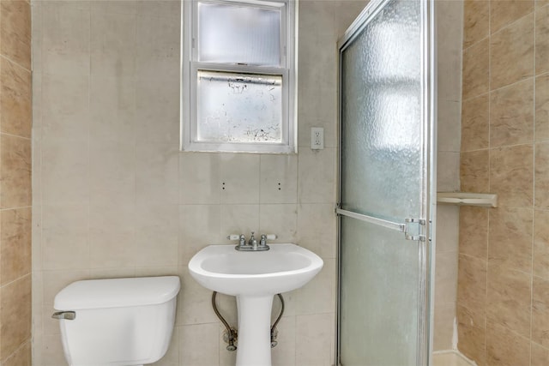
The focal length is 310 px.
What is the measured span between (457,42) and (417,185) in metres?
1.26

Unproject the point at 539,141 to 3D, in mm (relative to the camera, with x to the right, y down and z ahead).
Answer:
(1122, -175, 1305)

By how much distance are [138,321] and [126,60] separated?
1.18 meters

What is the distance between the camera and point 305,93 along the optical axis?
162 centimetres

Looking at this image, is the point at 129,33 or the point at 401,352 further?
the point at 129,33

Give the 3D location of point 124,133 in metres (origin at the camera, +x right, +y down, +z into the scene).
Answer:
(-0.71, -0.24, 1.47)

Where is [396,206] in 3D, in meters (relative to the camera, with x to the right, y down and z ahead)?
(0.43, 0.08, 1.09)

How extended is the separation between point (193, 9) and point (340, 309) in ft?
5.73

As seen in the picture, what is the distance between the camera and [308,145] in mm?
1616

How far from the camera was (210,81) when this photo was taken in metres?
1.62

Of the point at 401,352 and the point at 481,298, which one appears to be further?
the point at 481,298

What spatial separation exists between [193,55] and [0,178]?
3.26 ft

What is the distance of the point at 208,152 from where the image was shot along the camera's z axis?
1536mm

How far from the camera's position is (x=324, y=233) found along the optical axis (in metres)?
1.64

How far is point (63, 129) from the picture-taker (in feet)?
4.69

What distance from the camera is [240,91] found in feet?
5.41

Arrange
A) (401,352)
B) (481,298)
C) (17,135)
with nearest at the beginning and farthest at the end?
1. (401,352)
2. (17,135)
3. (481,298)

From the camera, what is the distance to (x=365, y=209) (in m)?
1.35

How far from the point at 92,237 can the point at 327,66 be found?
4.77 feet

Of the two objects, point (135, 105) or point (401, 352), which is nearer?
point (401, 352)

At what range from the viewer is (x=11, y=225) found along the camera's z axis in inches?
50.3

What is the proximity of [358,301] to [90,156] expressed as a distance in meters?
1.43

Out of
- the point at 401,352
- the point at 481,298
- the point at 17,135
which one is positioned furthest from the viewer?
the point at 481,298
